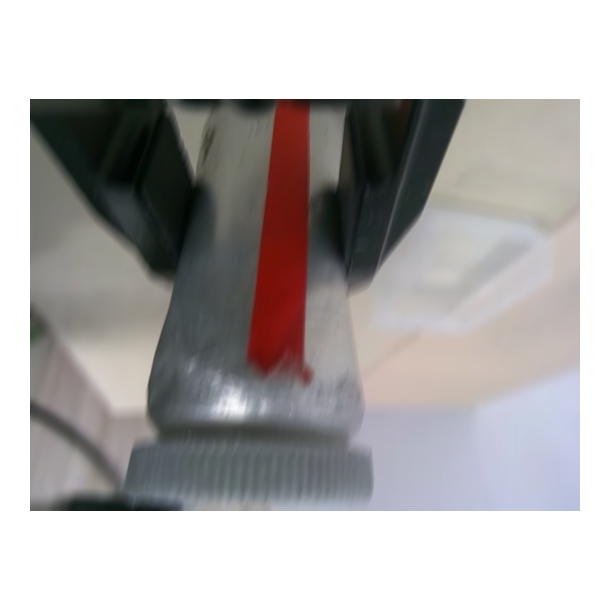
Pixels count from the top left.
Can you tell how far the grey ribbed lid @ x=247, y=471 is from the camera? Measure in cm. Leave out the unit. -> 5.5
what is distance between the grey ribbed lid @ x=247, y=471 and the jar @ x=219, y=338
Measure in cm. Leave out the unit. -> 2.2
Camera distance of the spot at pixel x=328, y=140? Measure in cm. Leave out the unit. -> 9.4
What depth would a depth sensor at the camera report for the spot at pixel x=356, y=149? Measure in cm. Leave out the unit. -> 6.4
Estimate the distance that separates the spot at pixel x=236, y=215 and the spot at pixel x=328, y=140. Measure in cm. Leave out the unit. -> 4.1
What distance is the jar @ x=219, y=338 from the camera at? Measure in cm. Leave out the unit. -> 5.9
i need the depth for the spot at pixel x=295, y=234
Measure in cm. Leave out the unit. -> 6.9
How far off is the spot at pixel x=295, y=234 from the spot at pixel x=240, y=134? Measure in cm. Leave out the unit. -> 3.6
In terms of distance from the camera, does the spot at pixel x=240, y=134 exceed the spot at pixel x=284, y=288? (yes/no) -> Yes.
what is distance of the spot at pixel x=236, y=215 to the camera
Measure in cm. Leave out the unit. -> 7.1
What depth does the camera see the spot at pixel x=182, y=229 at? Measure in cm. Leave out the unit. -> 7.7
